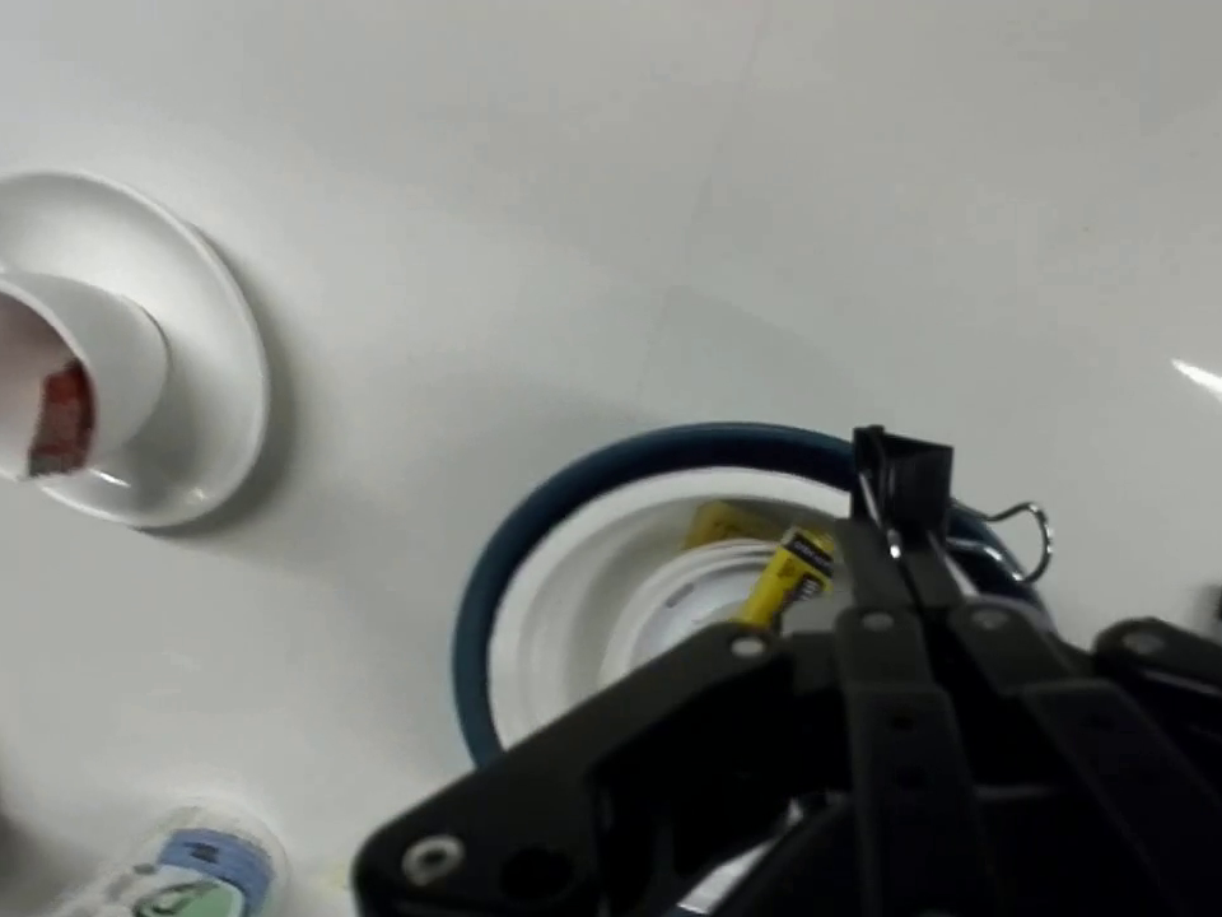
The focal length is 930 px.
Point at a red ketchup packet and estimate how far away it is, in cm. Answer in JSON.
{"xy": [57, 454], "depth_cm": 27.1}
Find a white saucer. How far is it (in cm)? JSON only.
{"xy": [64, 224], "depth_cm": 29.8}
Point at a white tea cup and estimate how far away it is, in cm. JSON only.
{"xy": [1, 322], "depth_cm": 27.9}
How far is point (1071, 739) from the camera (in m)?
0.10
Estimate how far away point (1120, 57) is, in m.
0.25
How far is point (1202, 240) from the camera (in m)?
0.27
